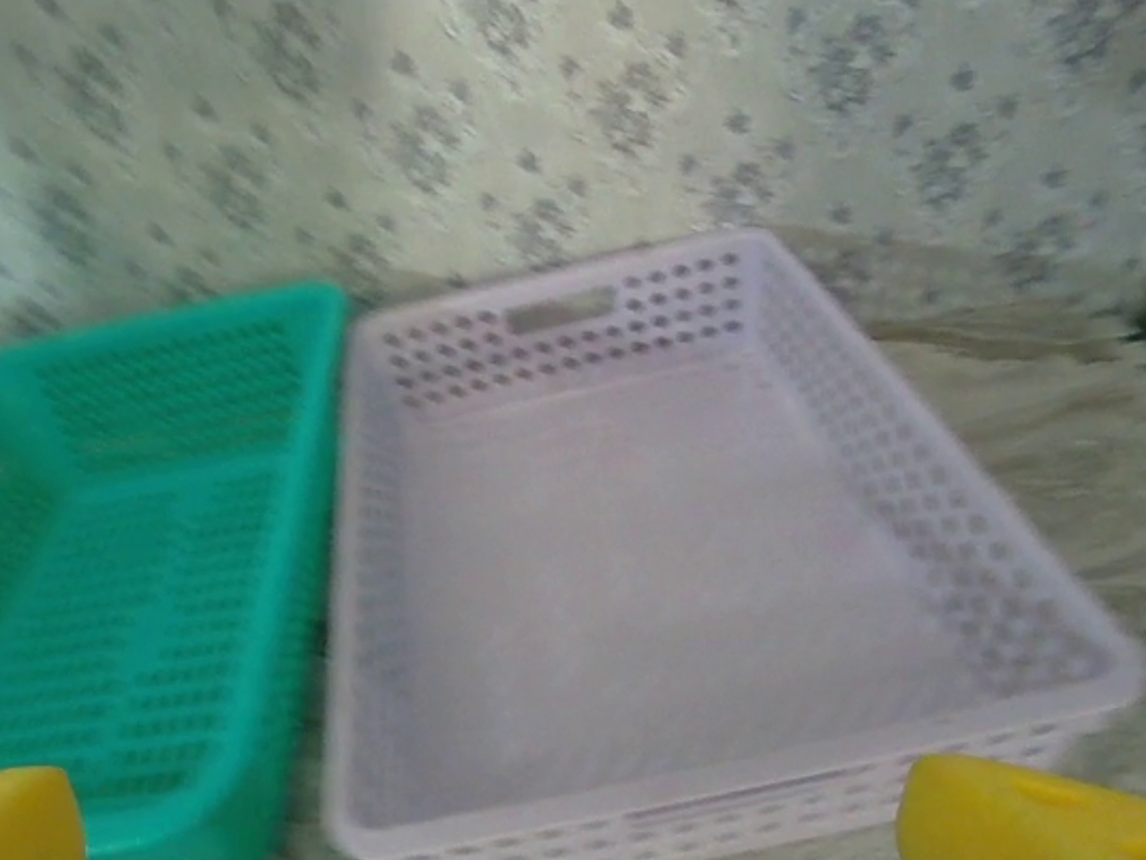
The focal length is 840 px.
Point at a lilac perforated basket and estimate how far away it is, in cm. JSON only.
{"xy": [653, 593], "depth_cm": 40.5}
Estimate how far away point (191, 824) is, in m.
0.252
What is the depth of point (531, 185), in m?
0.486
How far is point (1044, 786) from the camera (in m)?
0.081
